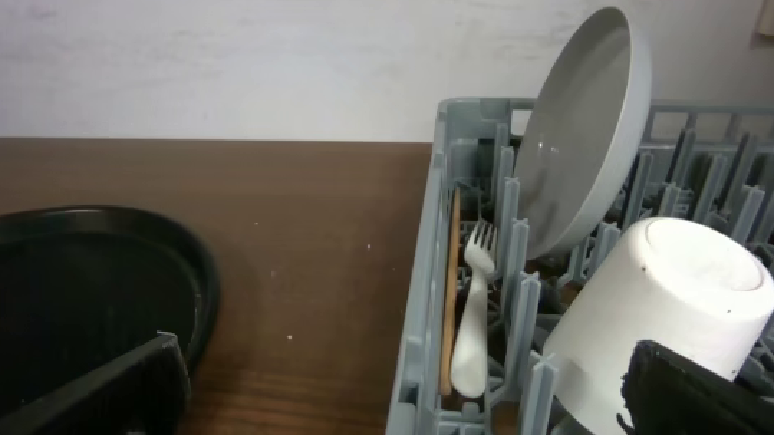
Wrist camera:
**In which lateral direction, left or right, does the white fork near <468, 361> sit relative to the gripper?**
right

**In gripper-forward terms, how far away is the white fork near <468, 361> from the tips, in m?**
about 0.134m

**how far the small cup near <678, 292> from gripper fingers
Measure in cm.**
about 12.4cm

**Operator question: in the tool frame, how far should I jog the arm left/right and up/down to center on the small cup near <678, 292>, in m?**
right by 0.099m and down by 0.032m

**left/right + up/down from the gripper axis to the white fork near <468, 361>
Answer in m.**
right by 0.036m and down by 0.131m

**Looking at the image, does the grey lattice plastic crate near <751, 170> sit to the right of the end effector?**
yes

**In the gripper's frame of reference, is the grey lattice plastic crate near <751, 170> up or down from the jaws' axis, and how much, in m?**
down by 0.082m

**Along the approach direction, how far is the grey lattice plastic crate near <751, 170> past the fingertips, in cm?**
about 31.3cm

